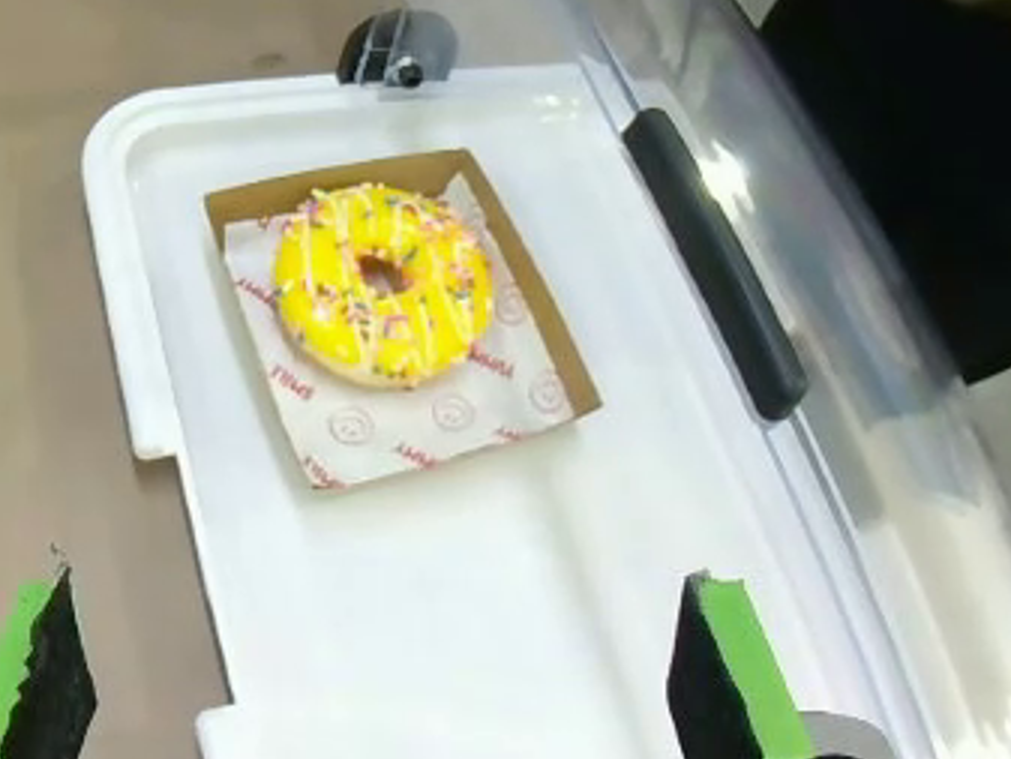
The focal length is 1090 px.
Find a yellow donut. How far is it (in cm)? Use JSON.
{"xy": [385, 286], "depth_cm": 45.1}
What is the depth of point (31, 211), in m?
0.478
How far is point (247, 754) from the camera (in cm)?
34.8
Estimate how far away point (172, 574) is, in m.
0.401
